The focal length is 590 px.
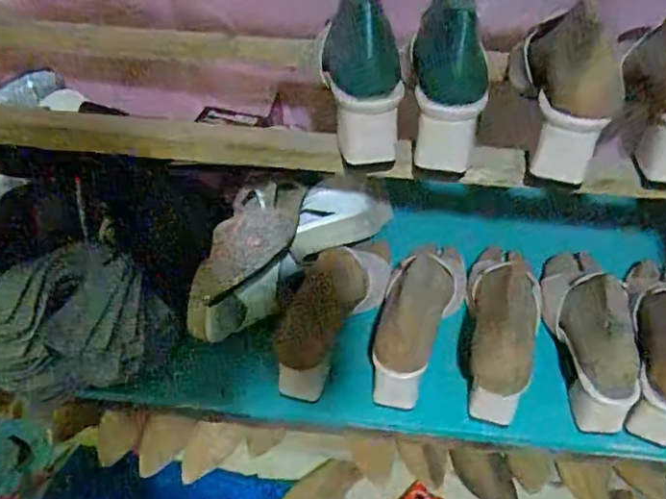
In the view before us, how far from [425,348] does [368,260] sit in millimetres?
159

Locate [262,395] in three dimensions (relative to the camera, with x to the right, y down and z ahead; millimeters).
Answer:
(-76, 160, 644)

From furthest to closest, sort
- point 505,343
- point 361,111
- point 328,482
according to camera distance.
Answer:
point 328,482 → point 505,343 → point 361,111

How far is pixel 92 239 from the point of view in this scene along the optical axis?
2.316ft

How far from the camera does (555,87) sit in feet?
1.496

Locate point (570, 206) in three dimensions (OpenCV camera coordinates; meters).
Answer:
(0.311, -0.057, 0.755)

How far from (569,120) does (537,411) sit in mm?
332

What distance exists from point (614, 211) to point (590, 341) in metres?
0.236

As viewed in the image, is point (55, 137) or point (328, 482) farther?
point (328, 482)

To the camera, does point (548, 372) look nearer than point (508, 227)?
Yes

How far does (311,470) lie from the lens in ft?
3.769

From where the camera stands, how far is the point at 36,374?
0.626m

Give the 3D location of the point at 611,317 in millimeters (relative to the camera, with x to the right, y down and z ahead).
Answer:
(279, 68, 577)

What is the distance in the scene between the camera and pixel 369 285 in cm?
66.9

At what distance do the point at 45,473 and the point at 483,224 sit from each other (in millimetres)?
962

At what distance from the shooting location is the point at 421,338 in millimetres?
555

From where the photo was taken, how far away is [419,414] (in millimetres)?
608

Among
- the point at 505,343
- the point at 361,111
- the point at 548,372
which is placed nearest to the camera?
the point at 361,111

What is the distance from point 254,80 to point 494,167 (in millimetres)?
433

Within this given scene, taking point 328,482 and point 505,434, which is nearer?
point 505,434

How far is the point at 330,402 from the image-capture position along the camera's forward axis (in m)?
0.632

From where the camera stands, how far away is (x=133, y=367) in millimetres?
637

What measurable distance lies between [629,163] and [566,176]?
0.053m
